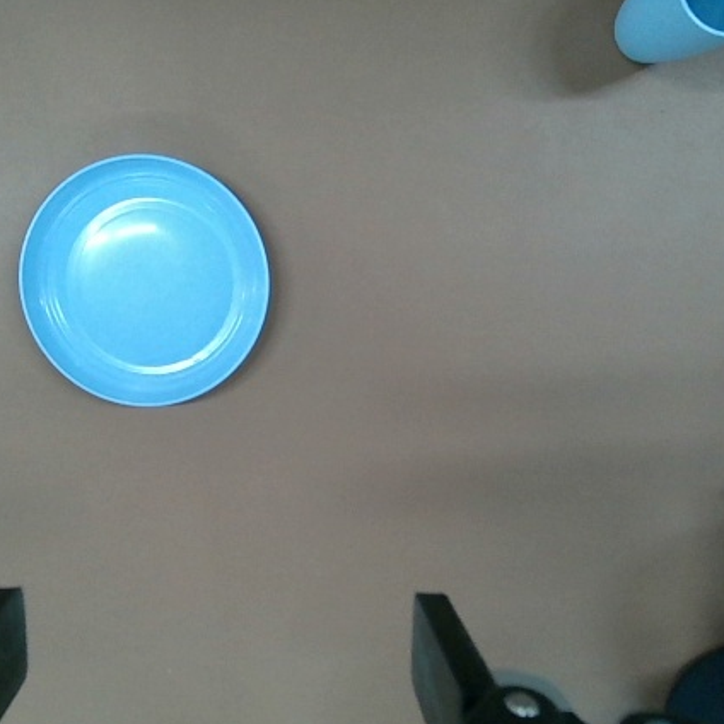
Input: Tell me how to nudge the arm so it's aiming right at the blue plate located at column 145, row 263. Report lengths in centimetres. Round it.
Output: left by 9cm, up by 10cm
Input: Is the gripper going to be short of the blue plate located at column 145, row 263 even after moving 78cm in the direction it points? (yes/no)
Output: no
